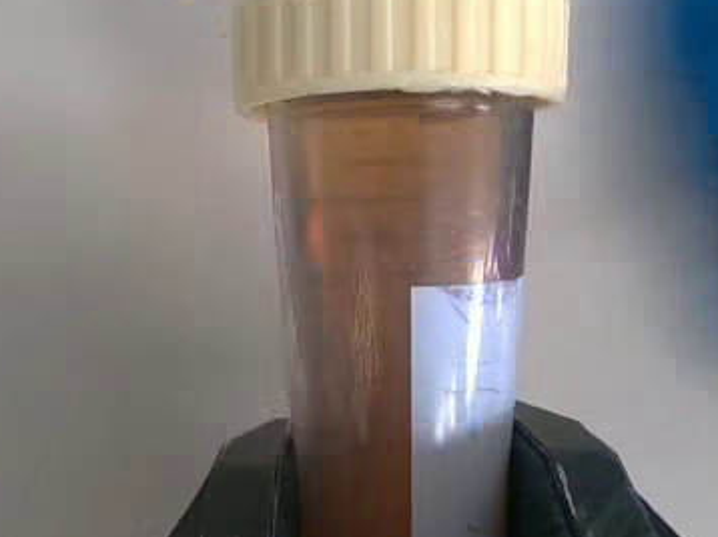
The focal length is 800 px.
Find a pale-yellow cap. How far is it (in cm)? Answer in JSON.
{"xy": [378, 19], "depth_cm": 6.7}
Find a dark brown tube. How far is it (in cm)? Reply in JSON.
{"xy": [400, 189], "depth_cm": 7.1}
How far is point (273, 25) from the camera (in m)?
0.070
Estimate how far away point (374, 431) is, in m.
0.075
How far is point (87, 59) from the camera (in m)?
0.112
